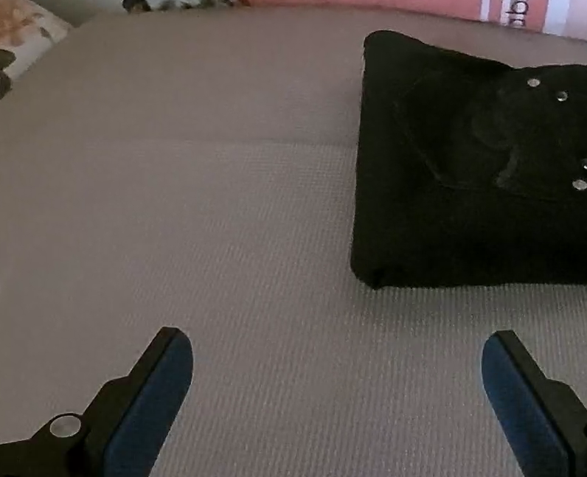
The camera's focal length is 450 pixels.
Which object has the greater depth, the point at (158, 400) or the point at (94, 96)?

The point at (94, 96)

Quick one: depth of the point at (551, 219)? (Unit: millimetres)

About 221mm

In this picture, how far from the camera is the point at (553, 388)? (Unit: millimetres)

About 81mm

Not the pixel distance, the real one: how far is the point at (541, 408) from the point at (551, 219)? (Unit: millimetres)

About 177mm

Okay, the point at (541, 408) versus the point at (71, 303): which one's closer to the camera?

The point at (541, 408)

In this picture, how far from the camera is the point at (561, 172)? (Unit: millimetres)

About 247mm

